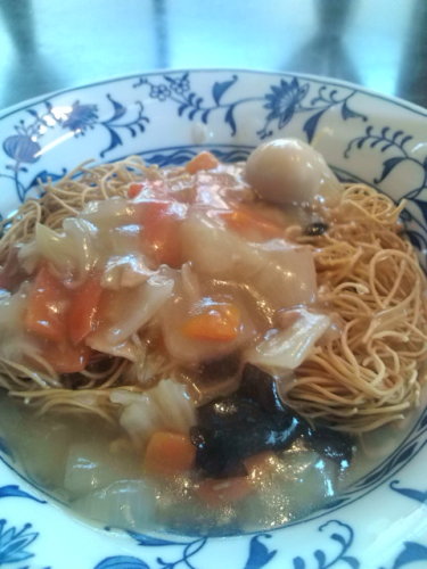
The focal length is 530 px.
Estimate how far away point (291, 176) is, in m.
0.192
